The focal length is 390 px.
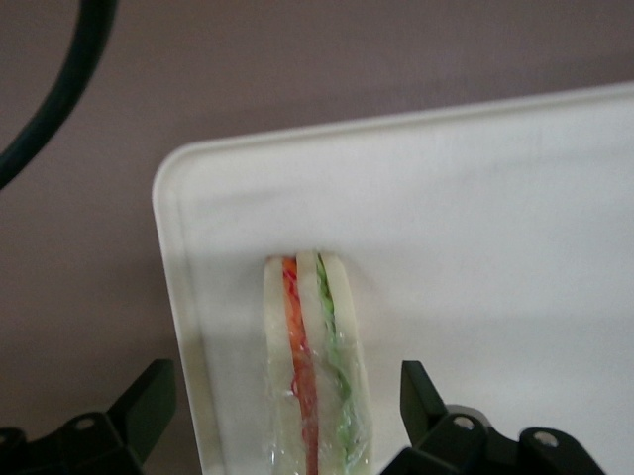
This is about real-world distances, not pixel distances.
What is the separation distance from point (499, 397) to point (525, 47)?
210 mm

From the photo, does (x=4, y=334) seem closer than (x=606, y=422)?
No

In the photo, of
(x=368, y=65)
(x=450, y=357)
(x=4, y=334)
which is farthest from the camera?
(x=4, y=334)

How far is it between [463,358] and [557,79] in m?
0.17

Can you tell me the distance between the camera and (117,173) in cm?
24.8

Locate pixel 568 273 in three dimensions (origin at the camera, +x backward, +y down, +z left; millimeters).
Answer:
(-228, 19, -148)

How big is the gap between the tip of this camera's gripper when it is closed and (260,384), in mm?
104

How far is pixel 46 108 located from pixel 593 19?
32.7 cm

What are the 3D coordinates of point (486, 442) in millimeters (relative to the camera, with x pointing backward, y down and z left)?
(-98, 52, -43)

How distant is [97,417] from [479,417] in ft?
0.74

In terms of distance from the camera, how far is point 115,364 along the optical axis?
0.27 m

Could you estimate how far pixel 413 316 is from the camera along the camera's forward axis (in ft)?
0.79

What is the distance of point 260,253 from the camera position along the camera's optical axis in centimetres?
24.2

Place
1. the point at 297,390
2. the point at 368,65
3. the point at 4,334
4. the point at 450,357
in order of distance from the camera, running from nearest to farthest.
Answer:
1. the point at 297,390
2. the point at 368,65
3. the point at 450,357
4. the point at 4,334

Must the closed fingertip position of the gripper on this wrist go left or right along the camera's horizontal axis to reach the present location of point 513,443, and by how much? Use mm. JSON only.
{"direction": "right", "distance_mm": 65}

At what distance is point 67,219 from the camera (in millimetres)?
256

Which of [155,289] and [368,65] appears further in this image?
[155,289]

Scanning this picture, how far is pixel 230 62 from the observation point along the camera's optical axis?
0.753ft

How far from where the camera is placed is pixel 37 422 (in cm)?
28.4

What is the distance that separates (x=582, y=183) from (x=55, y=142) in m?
0.33

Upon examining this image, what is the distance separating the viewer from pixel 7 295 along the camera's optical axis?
0.27 meters

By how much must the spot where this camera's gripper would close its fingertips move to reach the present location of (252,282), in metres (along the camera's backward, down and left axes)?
(-0.081, -0.027, 0.031)

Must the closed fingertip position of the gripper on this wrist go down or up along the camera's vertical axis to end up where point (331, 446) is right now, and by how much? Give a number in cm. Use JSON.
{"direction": "down", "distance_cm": 5.3}

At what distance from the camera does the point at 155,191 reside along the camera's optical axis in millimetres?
240

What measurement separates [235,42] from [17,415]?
30.8 centimetres

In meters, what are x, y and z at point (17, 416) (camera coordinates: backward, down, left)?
(-0.285, 0.129, 0.225)

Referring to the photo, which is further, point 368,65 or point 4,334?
point 4,334
